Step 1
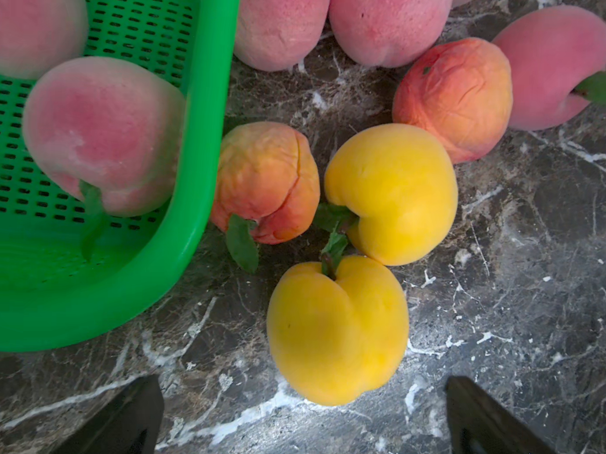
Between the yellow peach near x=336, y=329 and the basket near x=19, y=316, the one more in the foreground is the basket.
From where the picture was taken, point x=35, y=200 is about 192mm away.
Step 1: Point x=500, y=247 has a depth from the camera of 244mm.
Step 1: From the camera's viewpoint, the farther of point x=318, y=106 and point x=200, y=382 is point x=318, y=106.
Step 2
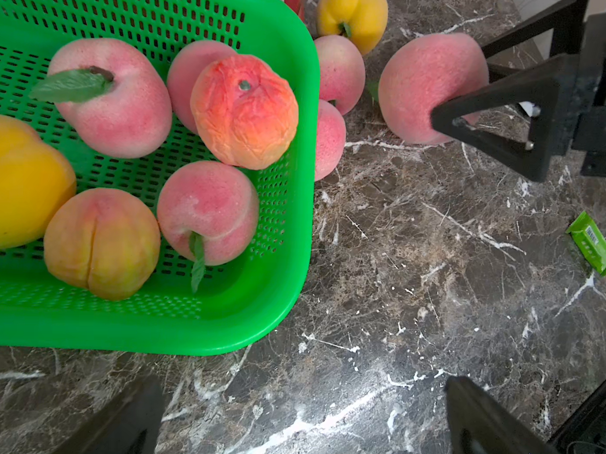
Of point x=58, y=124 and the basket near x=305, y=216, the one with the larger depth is point x=58, y=124.
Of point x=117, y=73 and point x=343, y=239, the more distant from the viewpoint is point x=343, y=239.
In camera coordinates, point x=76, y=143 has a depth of 255mm.
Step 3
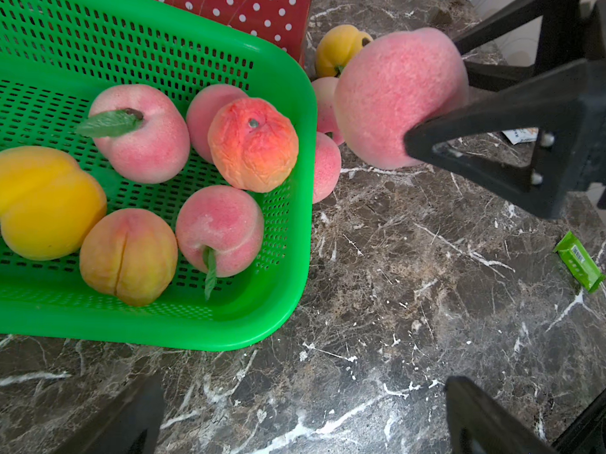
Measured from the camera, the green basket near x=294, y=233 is 241mm away.
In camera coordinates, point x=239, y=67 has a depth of 297mm.
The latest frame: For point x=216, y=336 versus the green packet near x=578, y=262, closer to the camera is point x=216, y=336.
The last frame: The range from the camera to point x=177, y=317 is 208mm.
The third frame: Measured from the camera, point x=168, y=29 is 265mm away.
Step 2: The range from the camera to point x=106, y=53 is 206mm.
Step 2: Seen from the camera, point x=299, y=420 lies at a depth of 270mm.
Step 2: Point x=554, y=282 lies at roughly 416mm from the camera.
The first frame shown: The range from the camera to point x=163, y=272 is 113mm.
